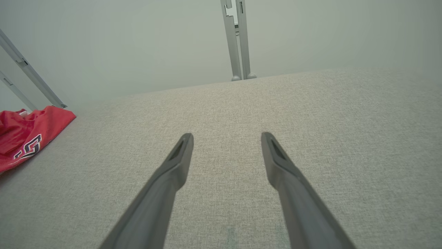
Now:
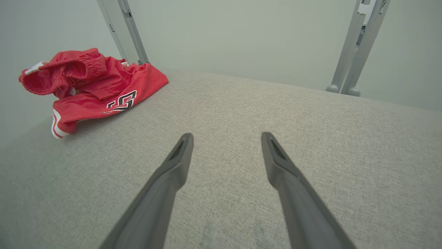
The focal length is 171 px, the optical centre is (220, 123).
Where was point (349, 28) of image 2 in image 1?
[225, 29]
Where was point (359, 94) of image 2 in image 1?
[254, 77]
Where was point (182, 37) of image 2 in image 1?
[90, 70]
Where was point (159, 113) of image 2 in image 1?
[67, 146]
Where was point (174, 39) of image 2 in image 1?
[83, 74]
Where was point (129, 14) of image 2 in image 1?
[25, 63]
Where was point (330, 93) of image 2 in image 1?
[215, 84]
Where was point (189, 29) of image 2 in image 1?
[93, 61]
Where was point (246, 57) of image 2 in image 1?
[157, 72]
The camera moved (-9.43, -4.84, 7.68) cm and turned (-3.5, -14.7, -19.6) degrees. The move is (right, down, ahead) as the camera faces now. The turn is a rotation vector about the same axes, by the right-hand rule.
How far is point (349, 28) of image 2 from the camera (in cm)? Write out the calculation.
Same point in image 1: (225, 29)
Lens distortion: too large to triangulate
Depth ≈ 50.3 cm
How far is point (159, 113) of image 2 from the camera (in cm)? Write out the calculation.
Same point in image 1: (67, 146)
Lens distortion: too large to triangulate
Depth ≈ 33.1 cm
